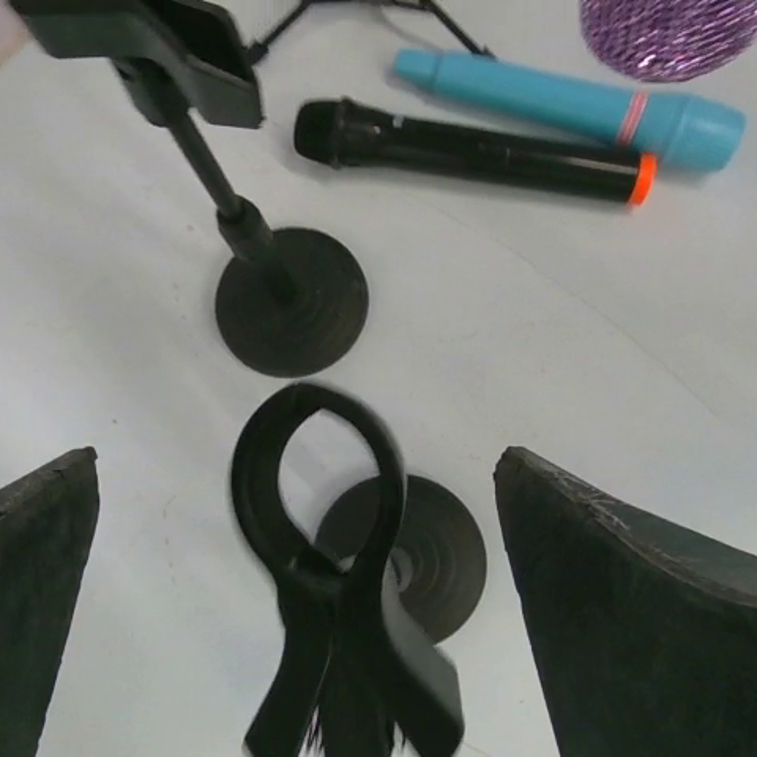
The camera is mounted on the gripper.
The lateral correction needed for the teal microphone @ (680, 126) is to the right.
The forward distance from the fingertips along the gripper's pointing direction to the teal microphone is 314 mm.
